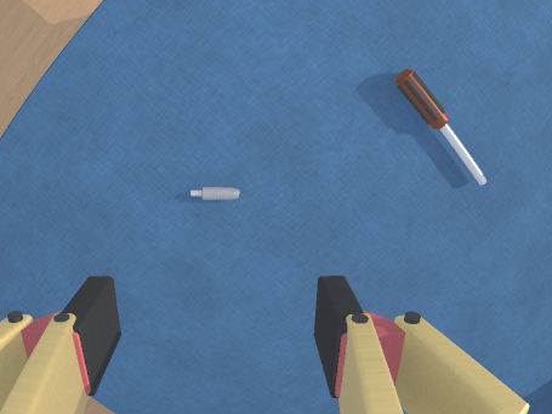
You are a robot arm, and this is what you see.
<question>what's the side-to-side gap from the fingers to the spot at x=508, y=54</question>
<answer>27.0 cm right</answer>
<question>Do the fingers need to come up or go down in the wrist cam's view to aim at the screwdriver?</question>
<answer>Up</answer>
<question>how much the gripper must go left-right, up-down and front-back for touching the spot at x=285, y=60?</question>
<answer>4.7 cm right, 10.0 cm up, 25.5 cm forward</answer>
